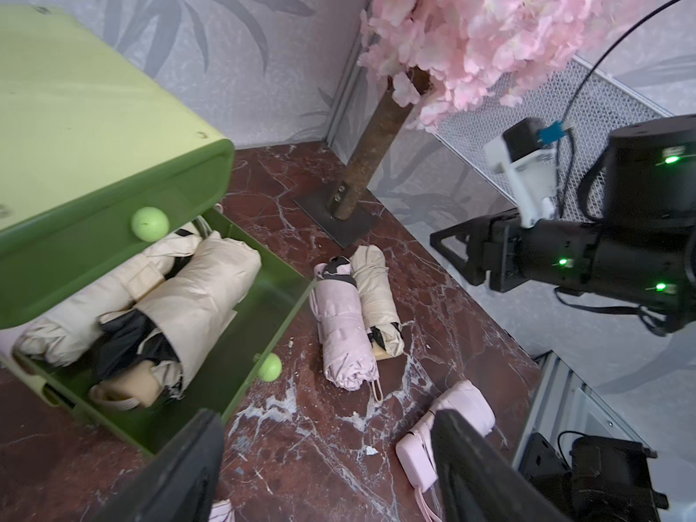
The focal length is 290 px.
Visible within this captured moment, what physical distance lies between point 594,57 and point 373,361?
1.774ft

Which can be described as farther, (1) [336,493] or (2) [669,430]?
(2) [669,430]

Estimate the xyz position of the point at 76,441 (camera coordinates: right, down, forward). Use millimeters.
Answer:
(-252, 157, 253)

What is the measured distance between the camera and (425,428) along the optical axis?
0.383 meters

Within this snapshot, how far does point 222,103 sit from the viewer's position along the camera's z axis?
22.05 inches

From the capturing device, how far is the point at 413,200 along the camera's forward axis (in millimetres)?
755

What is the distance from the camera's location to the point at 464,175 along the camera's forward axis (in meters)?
0.660

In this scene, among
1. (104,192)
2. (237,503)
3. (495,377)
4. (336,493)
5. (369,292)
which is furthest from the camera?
(495,377)

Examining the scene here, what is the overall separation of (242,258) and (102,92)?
165 millimetres

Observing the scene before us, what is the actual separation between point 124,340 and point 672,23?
738 millimetres

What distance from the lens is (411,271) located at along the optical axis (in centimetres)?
61.6

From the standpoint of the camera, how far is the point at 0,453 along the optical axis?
0.227 metres

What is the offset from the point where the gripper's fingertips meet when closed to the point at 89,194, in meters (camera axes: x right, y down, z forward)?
(-0.144, -0.086, 0.063)

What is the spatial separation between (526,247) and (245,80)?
0.564 metres

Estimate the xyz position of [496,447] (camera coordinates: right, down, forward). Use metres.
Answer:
(0.219, 0.260, 0.454)

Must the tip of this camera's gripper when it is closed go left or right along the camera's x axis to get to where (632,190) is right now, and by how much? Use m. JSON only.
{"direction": "right", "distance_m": 0.201}

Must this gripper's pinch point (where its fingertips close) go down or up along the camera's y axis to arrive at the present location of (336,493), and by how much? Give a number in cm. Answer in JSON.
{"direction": "down", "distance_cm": 19.2}

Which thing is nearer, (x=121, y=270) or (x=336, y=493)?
(x=121, y=270)

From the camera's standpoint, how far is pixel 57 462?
0.240 meters

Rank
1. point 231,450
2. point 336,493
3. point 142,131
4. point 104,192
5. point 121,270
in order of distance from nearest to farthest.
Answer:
point 104,192 → point 142,131 → point 121,270 → point 231,450 → point 336,493

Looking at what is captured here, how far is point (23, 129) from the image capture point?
0.160 metres

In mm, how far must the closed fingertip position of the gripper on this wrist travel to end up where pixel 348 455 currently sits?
309

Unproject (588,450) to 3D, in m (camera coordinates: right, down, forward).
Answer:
(0.281, 0.209, 0.367)

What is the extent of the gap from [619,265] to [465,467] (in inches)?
9.70

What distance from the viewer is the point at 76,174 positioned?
0.528ft

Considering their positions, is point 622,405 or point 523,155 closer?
point 523,155

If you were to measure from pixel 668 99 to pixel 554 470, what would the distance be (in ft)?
1.731
